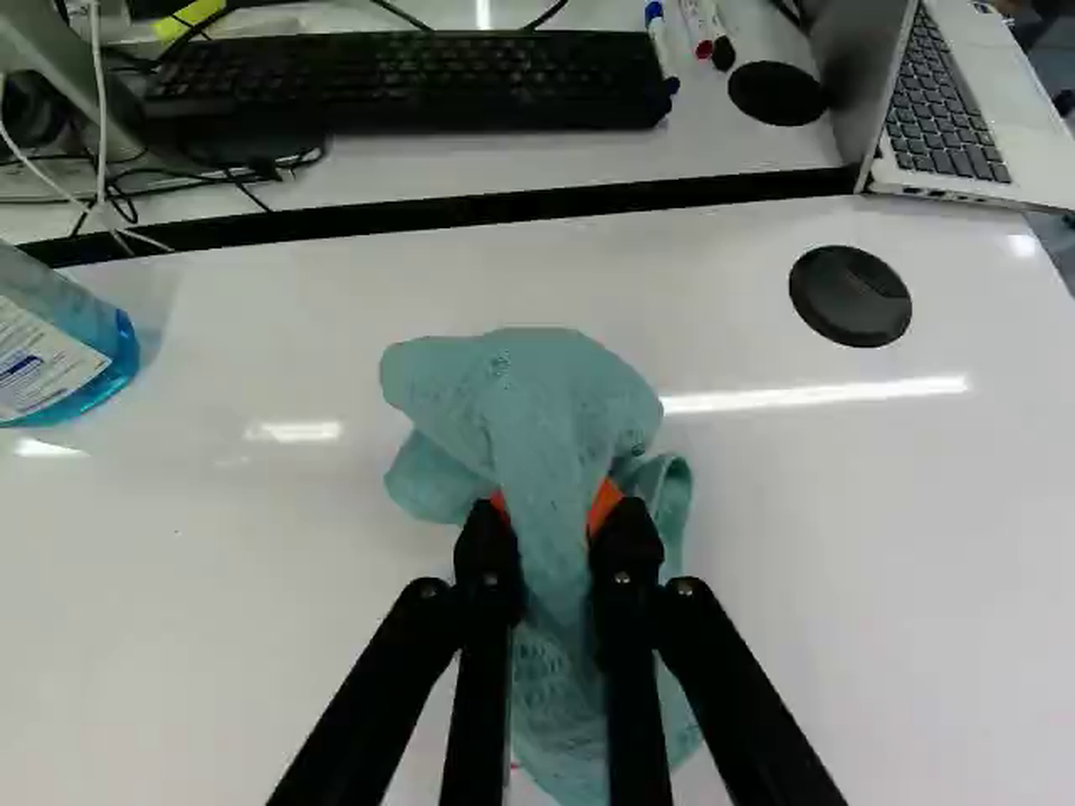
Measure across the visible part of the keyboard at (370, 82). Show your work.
Real size: about 42.5 cm
Edge pixels: (148, 86), (662, 77)
Apparent size = sqrt((662 - 148)^2 + (86 - 77)^2) = 514 px
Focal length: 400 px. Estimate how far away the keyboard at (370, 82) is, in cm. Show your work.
Depth = focal length * real size / apparent size = 400 * 42.5 / 514 = 33.1 cm
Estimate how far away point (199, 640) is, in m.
0.22
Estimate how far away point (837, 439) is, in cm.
26.1
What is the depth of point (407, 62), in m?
0.33
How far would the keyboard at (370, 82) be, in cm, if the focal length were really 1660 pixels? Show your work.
Depth = focal length * real size / apparent size = 1660 * 42.5 / 514 = 137.3 cm
